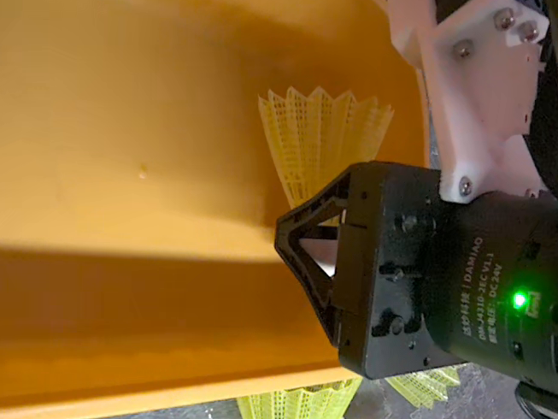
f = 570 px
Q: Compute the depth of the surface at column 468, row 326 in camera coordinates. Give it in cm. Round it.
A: 17 cm or so.
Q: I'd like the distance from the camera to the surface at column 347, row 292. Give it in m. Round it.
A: Roughly 0.19 m.
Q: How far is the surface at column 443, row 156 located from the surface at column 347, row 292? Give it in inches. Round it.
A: Approximately 2 in.
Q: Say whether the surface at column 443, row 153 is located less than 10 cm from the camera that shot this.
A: no
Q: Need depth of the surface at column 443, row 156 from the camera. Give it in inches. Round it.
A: The camera is 8 in from the surface at column 443, row 156.
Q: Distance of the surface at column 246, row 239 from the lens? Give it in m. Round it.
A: 0.29 m or so.
